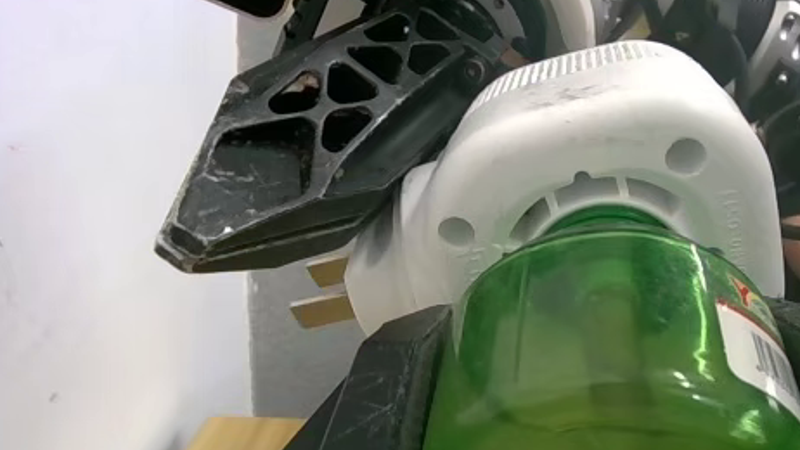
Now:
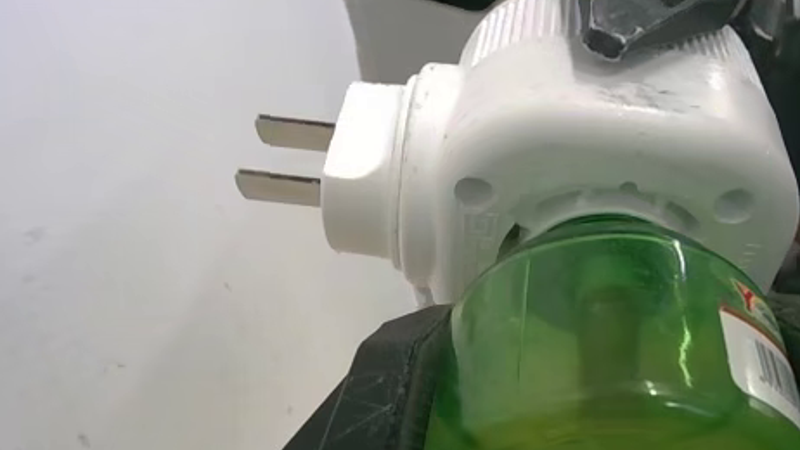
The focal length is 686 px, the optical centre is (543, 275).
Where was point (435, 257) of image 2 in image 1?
moved
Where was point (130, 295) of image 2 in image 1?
out of view
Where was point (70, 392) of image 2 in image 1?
out of view
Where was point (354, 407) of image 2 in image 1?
on the gripper
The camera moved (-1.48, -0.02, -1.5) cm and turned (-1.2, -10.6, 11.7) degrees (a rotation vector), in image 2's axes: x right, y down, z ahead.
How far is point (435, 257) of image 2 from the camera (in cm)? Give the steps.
Match in image 1: it moved, so can't triangulate
Estimated depth ≈ 10.3 cm
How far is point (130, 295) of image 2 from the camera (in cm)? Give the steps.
Match in image 1: out of view, so can't triangulate
Estimated depth ≈ 28.0 cm
